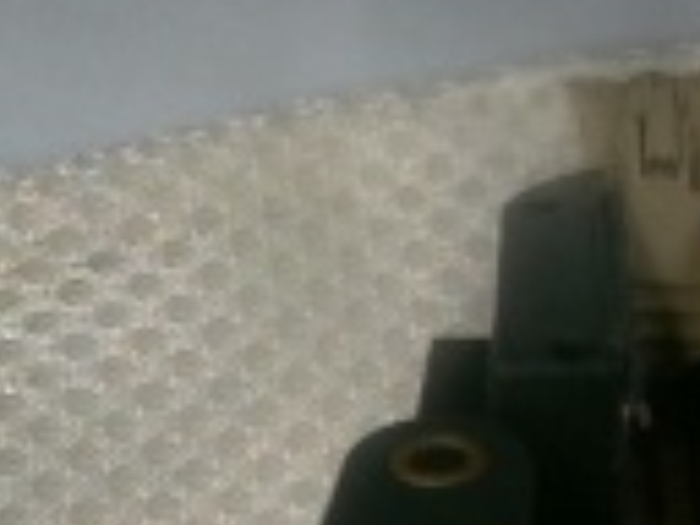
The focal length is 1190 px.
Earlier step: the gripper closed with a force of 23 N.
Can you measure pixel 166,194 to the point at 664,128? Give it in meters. 0.051 metres
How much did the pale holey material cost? The photo can't tell.
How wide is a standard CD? 12 cm across.
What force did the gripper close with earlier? 23 N.
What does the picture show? A blurry close-up of a pale, mesh-like material with round holes, partly blocked by dark gripper parts at the lower right, with a plain greyish area above.
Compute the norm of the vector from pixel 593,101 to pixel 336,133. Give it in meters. 0.026 metres
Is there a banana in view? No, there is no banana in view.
